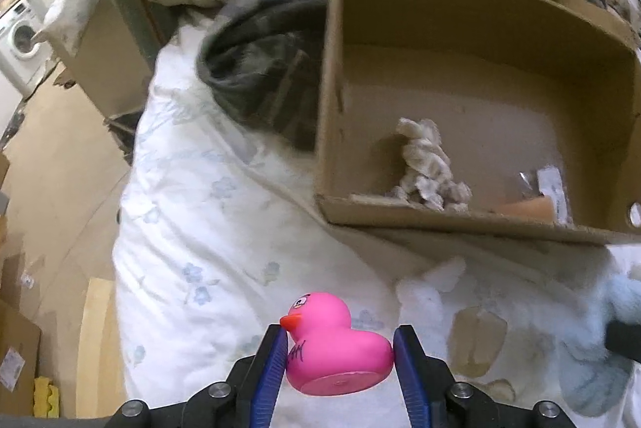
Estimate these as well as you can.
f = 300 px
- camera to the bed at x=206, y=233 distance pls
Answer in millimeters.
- ~216 millimeters
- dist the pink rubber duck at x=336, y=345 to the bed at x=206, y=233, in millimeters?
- ~158 millimeters
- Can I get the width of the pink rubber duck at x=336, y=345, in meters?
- ~0.036 meters
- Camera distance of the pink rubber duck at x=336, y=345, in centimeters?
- ~10.5 centimeters
